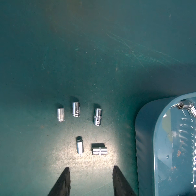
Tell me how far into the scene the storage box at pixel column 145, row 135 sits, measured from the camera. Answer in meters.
0.155 meters
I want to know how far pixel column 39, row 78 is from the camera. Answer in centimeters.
15.9 centimeters
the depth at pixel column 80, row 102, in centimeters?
17.5 centimeters
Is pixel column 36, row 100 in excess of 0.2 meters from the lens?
No
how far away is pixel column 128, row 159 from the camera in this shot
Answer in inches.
8.0 inches
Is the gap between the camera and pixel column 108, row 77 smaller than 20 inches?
Yes
